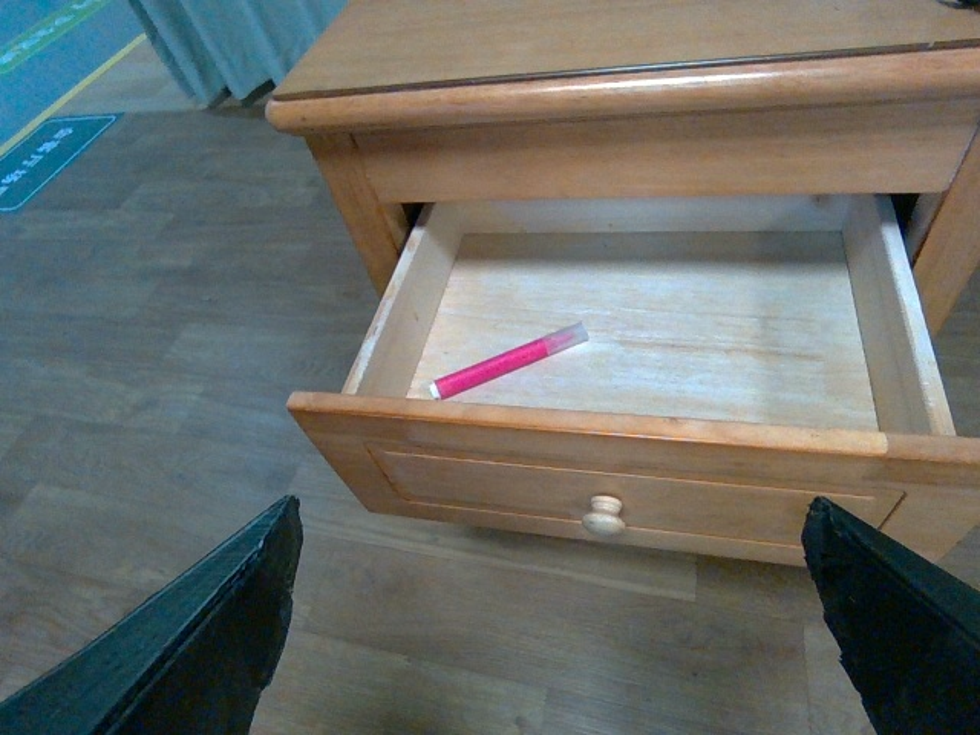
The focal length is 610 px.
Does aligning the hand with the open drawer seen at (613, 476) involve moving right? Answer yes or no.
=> yes
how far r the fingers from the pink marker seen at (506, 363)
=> 37.4 cm
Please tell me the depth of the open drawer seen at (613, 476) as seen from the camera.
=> 33.8 cm
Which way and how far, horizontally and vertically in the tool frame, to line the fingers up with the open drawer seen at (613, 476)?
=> right: 5.9 cm and down: 14.9 cm
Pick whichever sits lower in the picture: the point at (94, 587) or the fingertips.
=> the point at (94, 587)
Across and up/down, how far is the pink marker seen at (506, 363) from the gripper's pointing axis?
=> right: 0.3 cm and down: 16.0 cm
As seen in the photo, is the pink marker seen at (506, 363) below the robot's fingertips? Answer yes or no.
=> no
